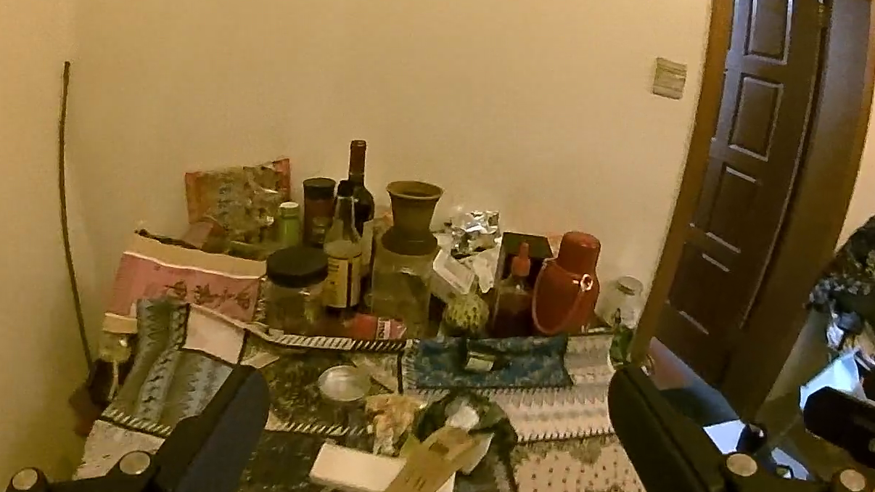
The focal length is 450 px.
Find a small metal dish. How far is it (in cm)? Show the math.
Pixel: (342, 384)
Opposite edges: (316, 384), (370, 384)
Size in pixels = 370 - 316 = 54 px
Real size ≈ 7.4 cm
Distance = focal length × real size / size in pixels = 450 × 7.4 / 54 = 61.7 cm
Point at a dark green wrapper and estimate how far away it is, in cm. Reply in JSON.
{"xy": [463, 420], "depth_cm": 49.6}
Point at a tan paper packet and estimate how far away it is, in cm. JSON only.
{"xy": [427, 467], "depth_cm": 43.7}
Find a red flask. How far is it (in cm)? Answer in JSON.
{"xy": [569, 282], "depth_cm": 67.0}
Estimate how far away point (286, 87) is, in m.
0.81
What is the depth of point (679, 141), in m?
0.96
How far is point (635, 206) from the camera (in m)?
1.01
